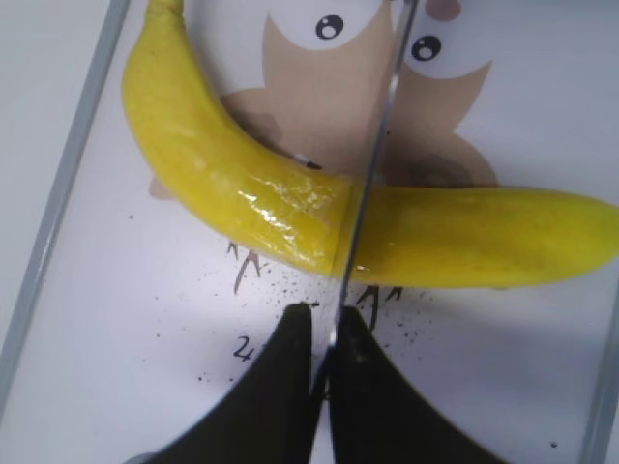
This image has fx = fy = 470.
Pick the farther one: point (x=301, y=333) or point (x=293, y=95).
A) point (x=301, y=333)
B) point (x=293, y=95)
B)

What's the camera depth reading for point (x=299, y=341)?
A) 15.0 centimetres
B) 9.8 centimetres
B)

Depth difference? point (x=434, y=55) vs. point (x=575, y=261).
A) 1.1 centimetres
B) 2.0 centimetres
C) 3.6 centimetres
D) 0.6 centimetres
C)

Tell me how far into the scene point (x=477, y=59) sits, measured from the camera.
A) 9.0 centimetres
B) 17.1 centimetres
B)

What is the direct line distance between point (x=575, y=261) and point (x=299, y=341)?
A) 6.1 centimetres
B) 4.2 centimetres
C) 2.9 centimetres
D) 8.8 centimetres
D)

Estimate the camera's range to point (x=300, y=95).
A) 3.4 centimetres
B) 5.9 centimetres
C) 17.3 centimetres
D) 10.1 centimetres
C)

